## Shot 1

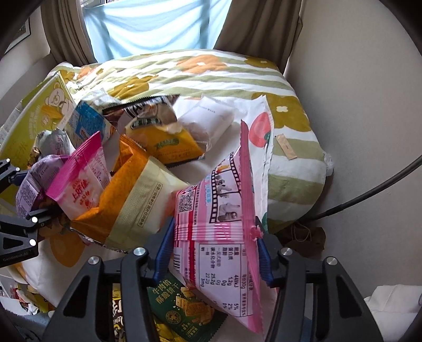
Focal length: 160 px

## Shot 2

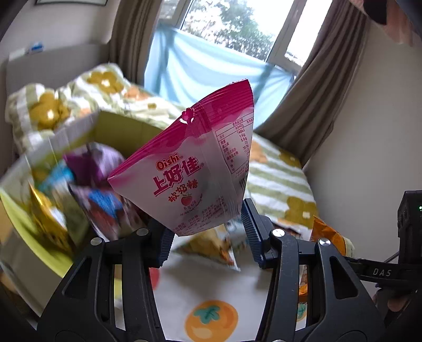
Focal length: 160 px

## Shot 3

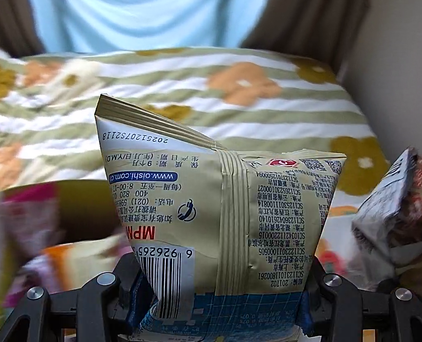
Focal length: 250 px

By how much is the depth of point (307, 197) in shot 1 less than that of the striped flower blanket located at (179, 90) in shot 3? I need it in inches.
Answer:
18.7
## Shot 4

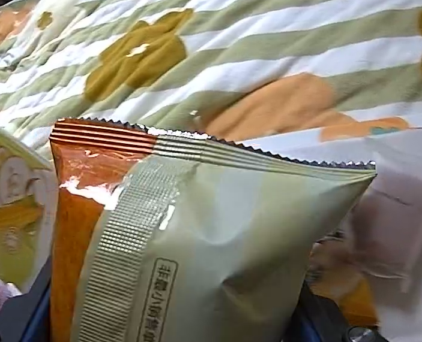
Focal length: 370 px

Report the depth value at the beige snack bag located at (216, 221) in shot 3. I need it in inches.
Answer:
2.8
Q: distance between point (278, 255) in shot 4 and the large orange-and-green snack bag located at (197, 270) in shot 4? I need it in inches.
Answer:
0.8
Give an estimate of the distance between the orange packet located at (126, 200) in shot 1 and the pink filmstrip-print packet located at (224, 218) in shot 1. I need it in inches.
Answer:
3.2
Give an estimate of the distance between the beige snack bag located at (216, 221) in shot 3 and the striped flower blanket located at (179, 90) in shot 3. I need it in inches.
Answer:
35.0
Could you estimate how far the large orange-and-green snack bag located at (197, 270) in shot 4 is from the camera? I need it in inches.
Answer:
3.0
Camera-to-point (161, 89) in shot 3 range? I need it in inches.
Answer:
35.3
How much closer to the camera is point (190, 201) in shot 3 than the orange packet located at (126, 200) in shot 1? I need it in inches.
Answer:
1.7
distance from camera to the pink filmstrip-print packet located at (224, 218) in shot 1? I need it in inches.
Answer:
3.4
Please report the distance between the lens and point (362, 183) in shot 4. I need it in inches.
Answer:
3.7
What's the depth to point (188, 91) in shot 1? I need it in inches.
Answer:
23.6
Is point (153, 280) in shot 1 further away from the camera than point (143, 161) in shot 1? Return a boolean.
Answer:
False
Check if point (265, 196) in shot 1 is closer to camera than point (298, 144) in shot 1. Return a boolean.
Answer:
True
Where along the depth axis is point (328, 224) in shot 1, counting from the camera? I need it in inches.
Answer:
21.6
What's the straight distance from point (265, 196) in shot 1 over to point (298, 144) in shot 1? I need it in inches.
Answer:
16.1
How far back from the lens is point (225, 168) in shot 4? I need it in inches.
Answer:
3.9
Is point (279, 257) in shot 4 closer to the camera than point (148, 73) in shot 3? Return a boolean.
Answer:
True
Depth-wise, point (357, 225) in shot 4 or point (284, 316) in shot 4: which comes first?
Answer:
point (284, 316) in shot 4
